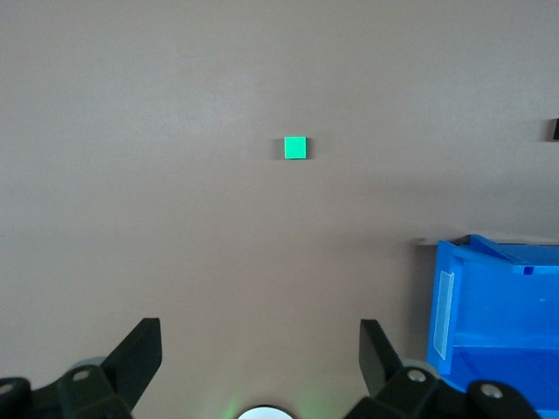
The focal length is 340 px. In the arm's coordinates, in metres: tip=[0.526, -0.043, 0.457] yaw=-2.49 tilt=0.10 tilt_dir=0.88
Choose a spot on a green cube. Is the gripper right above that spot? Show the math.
Green cube: at (295, 144)
Where the gripper would land: (301, 219)
Gap right in the picture ≈ -0.006 m
Gap up in the picture ≈ 0.132 m
Picture right, in the arm's axes = (cos(yaw), sin(yaw)) = (cos(-2.49), sin(-2.49)) = (-0.795, -0.606)
Picture up, in the arm's axes = (-sin(yaw), cos(yaw)) = (0.606, -0.795)
Move = gap right · picture right + gap up · picture up = -0.006 · (-0.795, -0.606) + 0.132 · (0.606, -0.795) = (0.085, -0.101) m
Target = tip + move = (0.526, -0.043) + (0.085, -0.101) = (0.611, -0.144) m
Length of the move = √(0.085² + (-0.101)²) = 0.132 m
Lined up (within 0.02 m)? 0.132 ≥ 0.02, so no
